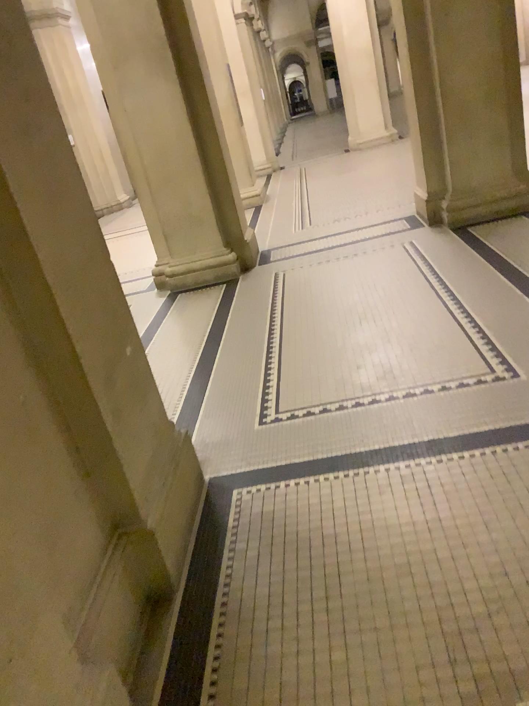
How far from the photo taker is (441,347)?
310 centimetres

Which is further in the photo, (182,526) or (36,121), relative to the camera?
(182,526)

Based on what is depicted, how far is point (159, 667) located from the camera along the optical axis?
1659 millimetres

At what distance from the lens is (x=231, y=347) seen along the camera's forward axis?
12.6 feet

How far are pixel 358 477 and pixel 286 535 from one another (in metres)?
0.39

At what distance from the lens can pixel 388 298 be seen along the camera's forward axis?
4.00 meters

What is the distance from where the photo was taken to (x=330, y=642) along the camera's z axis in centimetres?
161

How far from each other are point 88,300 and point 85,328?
11 centimetres

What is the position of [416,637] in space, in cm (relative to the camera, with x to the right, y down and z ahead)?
(41, 78, 156)

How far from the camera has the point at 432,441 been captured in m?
2.37

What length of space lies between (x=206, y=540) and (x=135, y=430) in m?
0.49

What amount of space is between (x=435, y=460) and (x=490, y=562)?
56cm

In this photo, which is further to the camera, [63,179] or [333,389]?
[333,389]

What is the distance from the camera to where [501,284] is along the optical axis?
147 inches

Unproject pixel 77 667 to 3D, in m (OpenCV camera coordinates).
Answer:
(-0.43, 0.74, 1.35)

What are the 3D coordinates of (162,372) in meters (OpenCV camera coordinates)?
(-0.63, 0.17, 3.67)

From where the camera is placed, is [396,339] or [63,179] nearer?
[63,179]

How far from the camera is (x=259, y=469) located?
247cm

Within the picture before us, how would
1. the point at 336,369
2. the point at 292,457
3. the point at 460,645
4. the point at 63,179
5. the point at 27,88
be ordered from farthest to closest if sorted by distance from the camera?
the point at 336,369 → the point at 292,457 → the point at 63,179 → the point at 27,88 → the point at 460,645

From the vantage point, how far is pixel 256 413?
115 inches

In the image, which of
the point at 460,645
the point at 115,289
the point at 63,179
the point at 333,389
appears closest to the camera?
the point at 460,645

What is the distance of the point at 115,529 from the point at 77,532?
236mm

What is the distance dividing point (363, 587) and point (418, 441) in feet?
2.61
